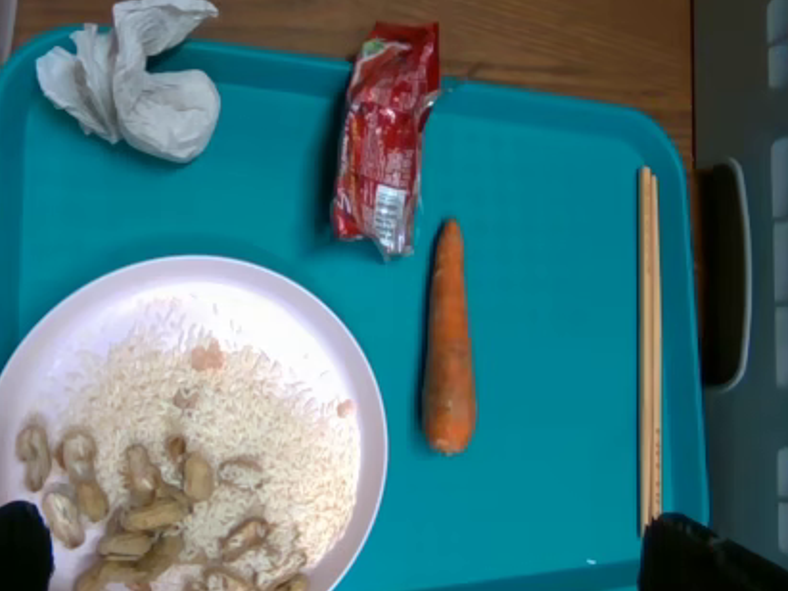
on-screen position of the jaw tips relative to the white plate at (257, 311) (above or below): below
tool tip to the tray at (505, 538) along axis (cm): 20
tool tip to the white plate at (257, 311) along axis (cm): 21
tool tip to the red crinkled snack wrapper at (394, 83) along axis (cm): 29
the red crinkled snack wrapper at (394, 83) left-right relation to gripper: right
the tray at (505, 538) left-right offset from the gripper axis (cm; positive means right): +9
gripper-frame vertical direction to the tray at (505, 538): down
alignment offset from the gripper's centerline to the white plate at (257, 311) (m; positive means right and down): -0.04, +0.06
